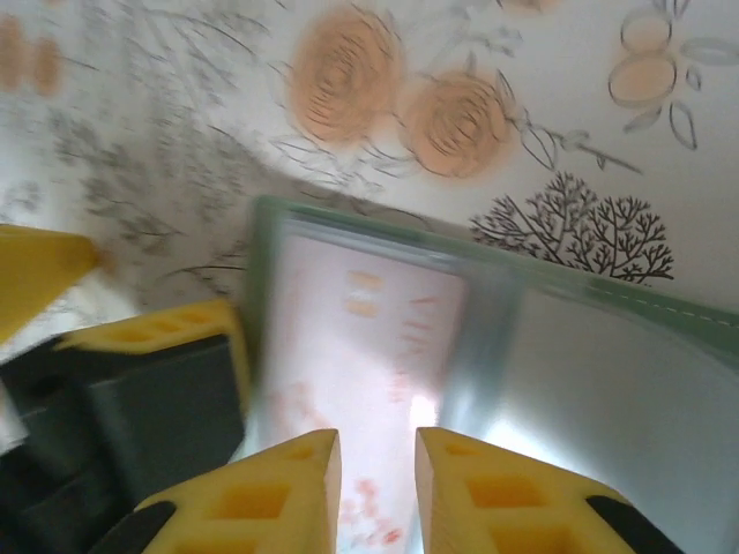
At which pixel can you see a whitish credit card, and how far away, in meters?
[358, 335], 0.130 meters

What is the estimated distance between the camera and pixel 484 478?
0.071 m

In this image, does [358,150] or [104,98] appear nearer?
[358,150]

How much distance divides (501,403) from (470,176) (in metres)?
0.059

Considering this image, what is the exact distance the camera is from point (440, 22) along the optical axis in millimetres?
118

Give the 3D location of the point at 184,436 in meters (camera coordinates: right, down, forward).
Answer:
(-0.048, 0.041, 0.114)

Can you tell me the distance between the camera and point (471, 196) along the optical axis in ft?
0.386

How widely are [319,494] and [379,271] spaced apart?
70mm

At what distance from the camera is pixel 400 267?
4.87 inches

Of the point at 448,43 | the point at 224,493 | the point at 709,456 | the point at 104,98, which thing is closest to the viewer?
the point at 224,493

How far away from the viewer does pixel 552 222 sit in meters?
0.108

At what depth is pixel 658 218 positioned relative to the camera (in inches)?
3.84

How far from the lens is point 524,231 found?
112mm

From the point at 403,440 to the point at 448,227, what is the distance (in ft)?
0.196

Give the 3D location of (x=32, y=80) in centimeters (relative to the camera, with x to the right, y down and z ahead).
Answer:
(-17.1, -9.9, 22.4)

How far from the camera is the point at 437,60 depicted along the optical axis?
0.120 meters

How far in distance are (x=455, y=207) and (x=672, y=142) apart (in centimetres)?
5.0

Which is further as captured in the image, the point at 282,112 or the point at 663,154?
the point at 282,112
